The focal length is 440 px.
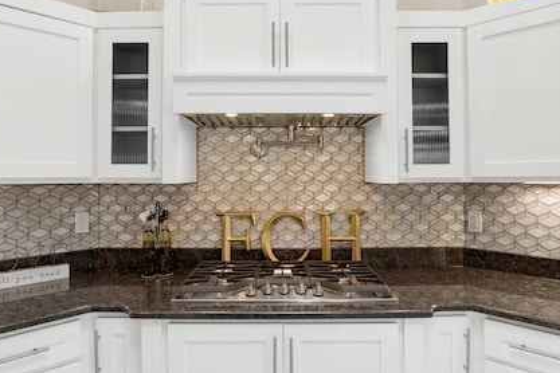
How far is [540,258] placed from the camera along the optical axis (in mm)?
2180

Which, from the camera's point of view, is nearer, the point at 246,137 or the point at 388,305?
the point at 388,305

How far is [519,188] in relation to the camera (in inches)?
88.3

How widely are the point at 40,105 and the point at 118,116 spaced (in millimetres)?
336

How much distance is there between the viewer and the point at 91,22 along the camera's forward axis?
206 centimetres

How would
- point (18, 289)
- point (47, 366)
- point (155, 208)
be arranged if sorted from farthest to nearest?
point (155, 208) → point (18, 289) → point (47, 366)

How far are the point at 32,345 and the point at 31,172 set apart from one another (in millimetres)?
713

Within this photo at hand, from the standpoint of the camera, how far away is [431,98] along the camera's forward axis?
84.0 inches

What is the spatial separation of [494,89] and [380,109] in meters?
0.56

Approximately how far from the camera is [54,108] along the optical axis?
76.7 inches

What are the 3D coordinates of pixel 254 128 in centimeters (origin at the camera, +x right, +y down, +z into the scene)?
(-14, -32, 241)

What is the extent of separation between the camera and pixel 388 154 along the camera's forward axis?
6.69 feet

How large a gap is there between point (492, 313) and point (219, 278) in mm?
1135

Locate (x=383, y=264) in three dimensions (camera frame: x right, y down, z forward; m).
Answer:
(0.57, 0.43, 2.43)

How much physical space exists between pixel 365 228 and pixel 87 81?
1.60m

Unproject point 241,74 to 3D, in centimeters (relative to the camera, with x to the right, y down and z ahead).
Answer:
(-16, -48, 185)

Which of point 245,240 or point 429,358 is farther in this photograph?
point 245,240

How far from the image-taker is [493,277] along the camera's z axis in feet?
7.19

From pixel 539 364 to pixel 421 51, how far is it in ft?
4.65

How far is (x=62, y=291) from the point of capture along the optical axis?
6.35 feet

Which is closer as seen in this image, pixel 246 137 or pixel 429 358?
pixel 429 358

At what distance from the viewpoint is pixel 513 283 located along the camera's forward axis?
6.77 ft

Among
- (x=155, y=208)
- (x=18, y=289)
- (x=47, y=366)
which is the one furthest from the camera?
(x=155, y=208)
